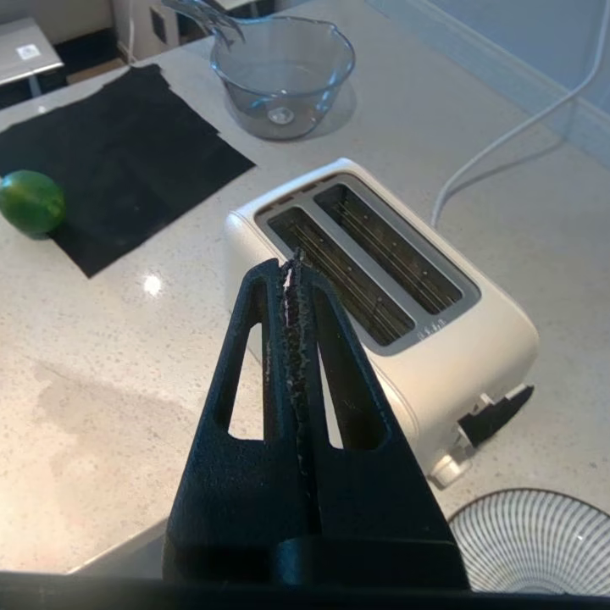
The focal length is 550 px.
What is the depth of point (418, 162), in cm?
67.4
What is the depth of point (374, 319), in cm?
36.3
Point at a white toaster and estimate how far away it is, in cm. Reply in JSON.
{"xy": [445, 331], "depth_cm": 34.7}
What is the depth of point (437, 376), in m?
0.330
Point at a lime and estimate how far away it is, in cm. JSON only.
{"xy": [30, 202], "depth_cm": 57.4}
